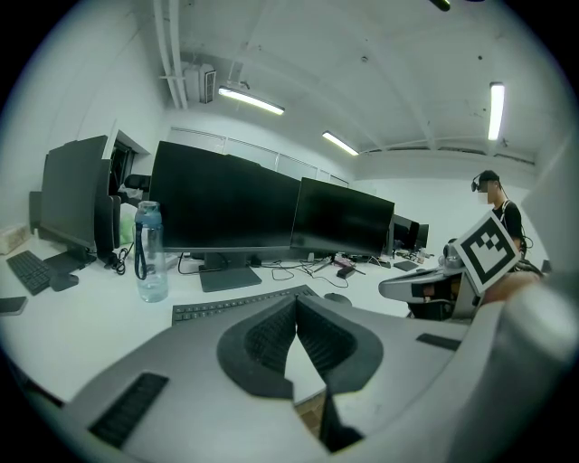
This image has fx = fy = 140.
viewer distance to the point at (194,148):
0.32 m
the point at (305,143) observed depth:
3.21 m
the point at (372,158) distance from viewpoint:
3.81 m
